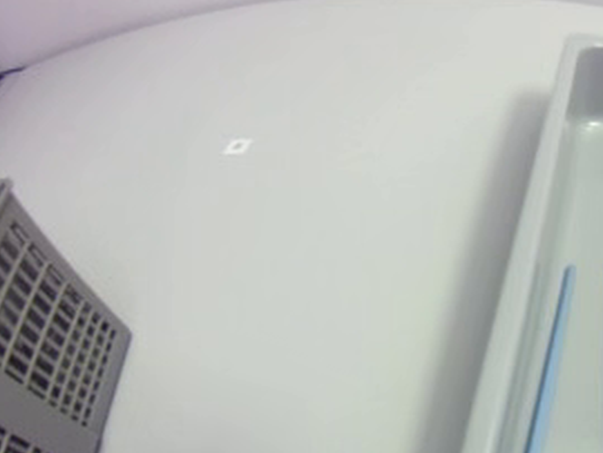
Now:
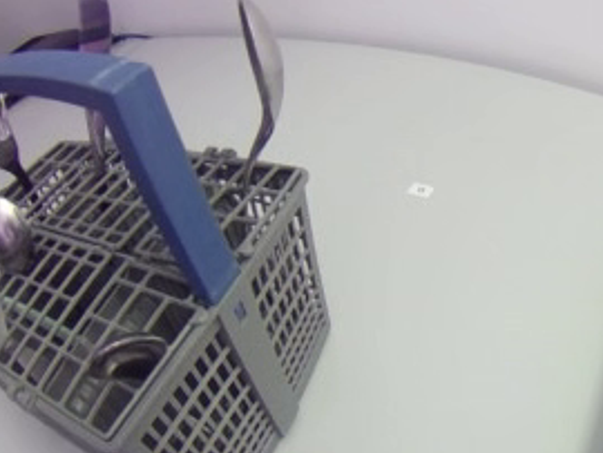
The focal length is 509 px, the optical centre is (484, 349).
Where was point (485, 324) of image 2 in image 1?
[294, 287]
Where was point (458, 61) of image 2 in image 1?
out of view
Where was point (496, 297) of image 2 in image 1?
[308, 250]
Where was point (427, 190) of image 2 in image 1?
[243, 145]
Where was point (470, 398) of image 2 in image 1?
[273, 387]
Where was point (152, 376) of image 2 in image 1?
out of view
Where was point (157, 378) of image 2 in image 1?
out of view
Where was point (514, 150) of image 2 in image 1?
[348, 73]
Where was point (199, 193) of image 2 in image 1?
out of view
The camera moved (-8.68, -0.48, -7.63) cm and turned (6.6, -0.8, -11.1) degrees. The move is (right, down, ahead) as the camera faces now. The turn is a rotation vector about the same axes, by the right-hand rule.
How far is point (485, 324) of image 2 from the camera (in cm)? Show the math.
In image 1: (294, 287)
Lens distortion: too large to triangulate
Depth ≈ 31.9 cm
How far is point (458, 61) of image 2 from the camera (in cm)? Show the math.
In image 1: out of view, so can't triangulate
Depth ≈ 54.3 cm
